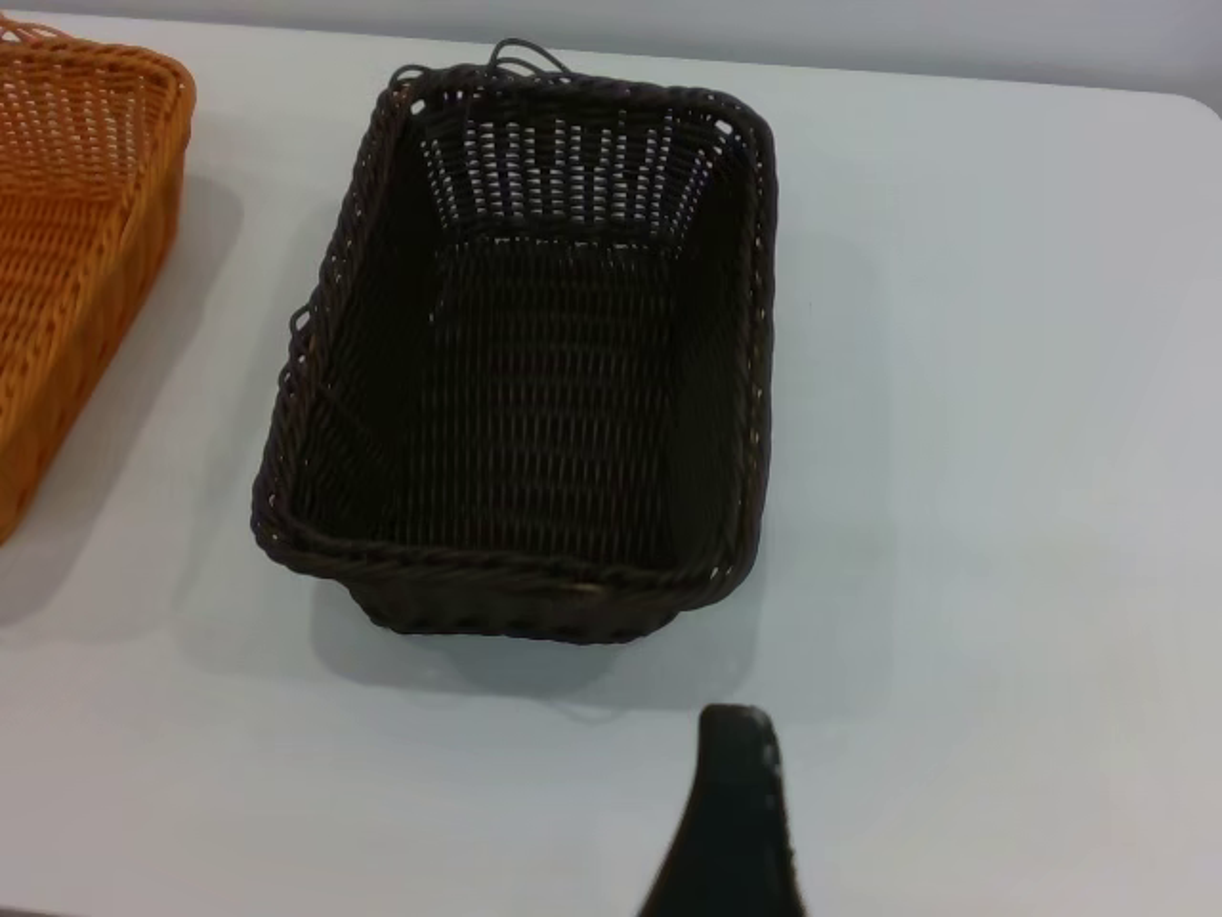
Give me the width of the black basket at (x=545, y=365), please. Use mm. Approximately 205mm
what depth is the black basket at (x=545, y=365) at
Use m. Approximately 0.603m
